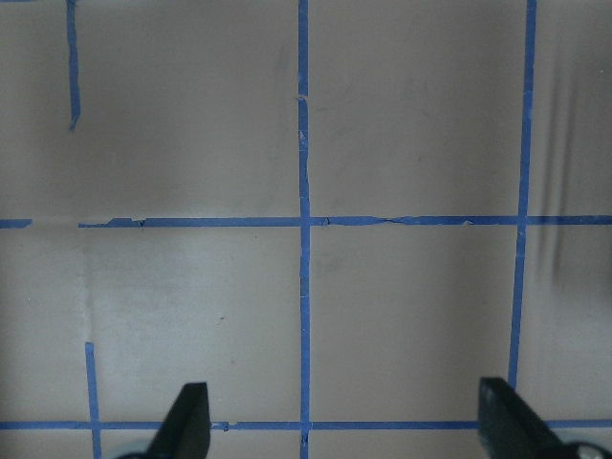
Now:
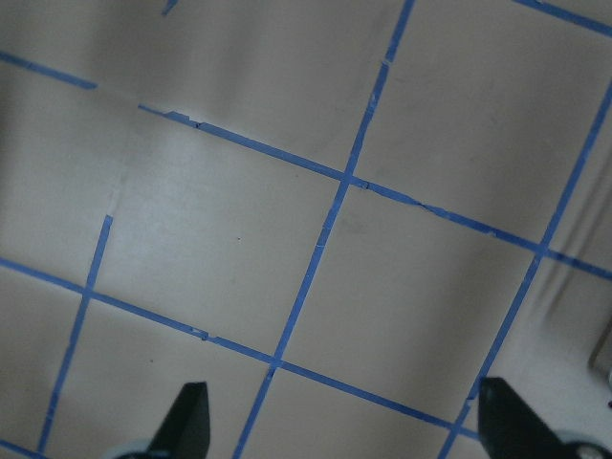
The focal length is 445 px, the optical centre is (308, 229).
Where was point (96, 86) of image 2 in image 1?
[30, 221]
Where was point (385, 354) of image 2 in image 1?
[410, 378]
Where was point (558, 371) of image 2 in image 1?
[586, 331]
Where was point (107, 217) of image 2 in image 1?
[87, 344]
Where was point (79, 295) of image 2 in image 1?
[89, 431]
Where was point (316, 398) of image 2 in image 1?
[359, 446]
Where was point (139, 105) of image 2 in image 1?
[78, 225]
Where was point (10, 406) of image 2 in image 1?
out of view
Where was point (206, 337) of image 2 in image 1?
[227, 426]
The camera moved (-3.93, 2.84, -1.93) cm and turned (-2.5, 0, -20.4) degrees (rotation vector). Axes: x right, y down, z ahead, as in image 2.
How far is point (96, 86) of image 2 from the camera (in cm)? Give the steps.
In image 1: (30, 221)
Lens distortion: small
With the camera's turn undone = (30, 221) rotated by (2.5, 0, 20.4) degrees = (52, 105)
Disparity in x = 52 - 96 = -44 px
Pixels from centre = 52 - 308 = -256 px
Depth = (focal length * move right - pixels from centre * move ahead) / disparity = (445 * (-3.93) - (-256) * (-1.93)) / (-44) = (-1748.85 - 494.08) / (-44) = -2242.93 / (-44) = 51.0 cm
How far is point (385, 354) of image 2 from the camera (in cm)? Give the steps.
In image 1: (410, 378)
Lens distortion: small
With the camera's turn undone = (410, 378) rotated by (2.5, 0, 20.4) degrees = (354, 383)
Disparity in x = 354 - 385 = -31 px
Pixels from centre = 354 - 308 = 46 px
Depth = (focal length * move right - pixels from centre * move ahead) / disparity = (445 * (-3.93) - 46 * (-1.93)) / (-31) = (-1748.85 - (-88.78)) / (-31) = -1660.07 / (-31) = 53.6 cm
